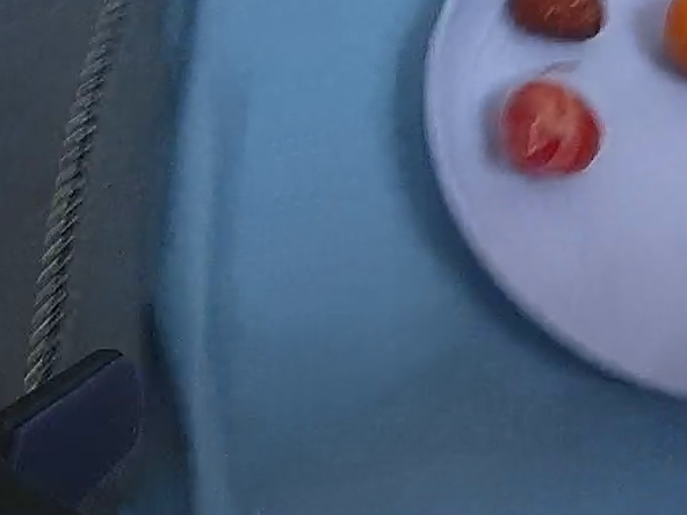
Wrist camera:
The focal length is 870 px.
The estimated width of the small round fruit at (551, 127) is 3 centimetres.
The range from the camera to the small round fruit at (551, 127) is 27 centimetres.
